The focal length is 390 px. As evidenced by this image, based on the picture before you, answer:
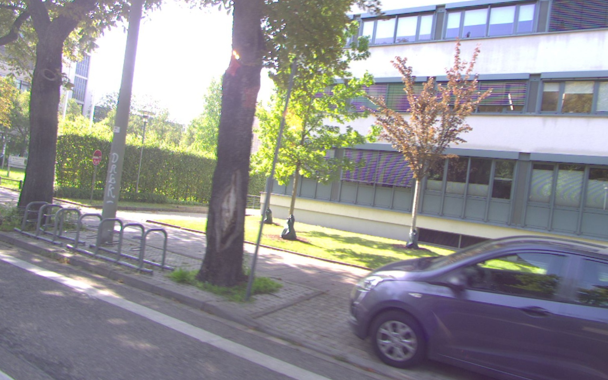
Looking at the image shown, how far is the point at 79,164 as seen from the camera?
1852 cm

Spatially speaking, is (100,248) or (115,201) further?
(115,201)

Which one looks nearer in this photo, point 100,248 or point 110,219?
point 100,248

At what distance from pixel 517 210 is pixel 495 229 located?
1109 mm

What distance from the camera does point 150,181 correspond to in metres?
21.3

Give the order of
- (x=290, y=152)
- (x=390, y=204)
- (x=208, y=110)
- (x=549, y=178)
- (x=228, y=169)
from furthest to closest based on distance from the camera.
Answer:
1. (x=208, y=110)
2. (x=390, y=204)
3. (x=549, y=178)
4. (x=290, y=152)
5. (x=228, y=169)

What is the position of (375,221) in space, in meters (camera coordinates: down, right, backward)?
(1.37, 3.30, -17.72)

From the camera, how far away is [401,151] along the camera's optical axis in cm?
1423

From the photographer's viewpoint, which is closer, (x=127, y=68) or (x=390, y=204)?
(x=127, y=68)

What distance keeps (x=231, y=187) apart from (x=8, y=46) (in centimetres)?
1293

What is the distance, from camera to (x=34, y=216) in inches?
366

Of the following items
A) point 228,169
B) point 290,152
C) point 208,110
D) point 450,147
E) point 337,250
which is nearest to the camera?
point 228,169

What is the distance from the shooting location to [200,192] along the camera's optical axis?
79.4 ft

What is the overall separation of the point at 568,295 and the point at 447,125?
37.5ft

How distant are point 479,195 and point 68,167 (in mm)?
18103

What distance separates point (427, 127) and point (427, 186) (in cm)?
375

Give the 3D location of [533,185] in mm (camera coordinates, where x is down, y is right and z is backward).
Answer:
(-152, 8876, -14579)

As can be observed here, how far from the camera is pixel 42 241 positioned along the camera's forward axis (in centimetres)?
802

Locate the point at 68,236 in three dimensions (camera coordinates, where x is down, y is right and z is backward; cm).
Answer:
(99, -519, -902)

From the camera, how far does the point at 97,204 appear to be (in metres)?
16.8

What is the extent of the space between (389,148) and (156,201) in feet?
40.8

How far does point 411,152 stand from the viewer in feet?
48.7

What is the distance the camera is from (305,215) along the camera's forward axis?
19.7 m
